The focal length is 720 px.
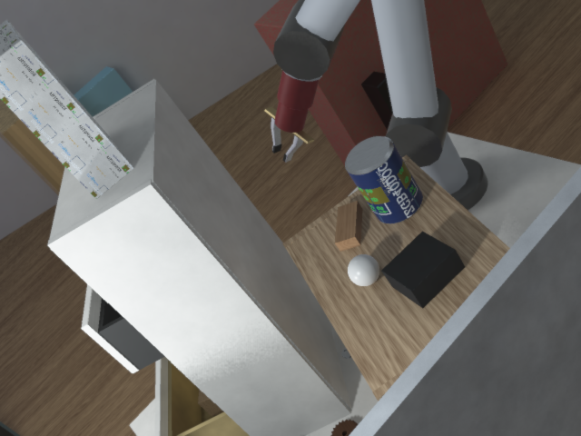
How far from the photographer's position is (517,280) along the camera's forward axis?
666 millimetres

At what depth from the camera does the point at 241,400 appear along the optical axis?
118.2 centimetres

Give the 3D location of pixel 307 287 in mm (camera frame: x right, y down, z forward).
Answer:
(32, 134, 1399)

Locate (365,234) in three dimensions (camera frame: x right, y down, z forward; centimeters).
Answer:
(10.9, 2.4, 105.3)

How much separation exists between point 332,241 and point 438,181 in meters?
0.423

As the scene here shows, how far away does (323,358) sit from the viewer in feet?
4.087

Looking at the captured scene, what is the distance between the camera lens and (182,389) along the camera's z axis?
138.3cm

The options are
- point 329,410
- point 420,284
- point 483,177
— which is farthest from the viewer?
point 483,177

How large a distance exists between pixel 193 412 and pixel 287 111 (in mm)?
616

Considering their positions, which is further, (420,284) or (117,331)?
(117,331)

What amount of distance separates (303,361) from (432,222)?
1.047ft

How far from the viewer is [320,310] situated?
140.7 cm

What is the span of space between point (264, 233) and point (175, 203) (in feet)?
1.207

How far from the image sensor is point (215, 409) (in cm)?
136.8

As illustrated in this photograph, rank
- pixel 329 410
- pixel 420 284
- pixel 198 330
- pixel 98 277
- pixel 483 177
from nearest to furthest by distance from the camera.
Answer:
pixel 420 284 < pixel 98 277 < pixel 198 330 < pixel 329 410 < pixel 483 177

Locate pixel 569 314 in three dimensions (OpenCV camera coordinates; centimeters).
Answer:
(28.1, 9.7, 72.8)

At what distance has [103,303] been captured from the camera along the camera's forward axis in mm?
1127

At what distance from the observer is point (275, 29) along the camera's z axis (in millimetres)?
2668

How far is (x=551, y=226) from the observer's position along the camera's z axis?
67.2cm

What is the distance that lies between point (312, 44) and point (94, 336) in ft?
2.090

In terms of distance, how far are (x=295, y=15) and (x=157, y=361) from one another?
0.703 m
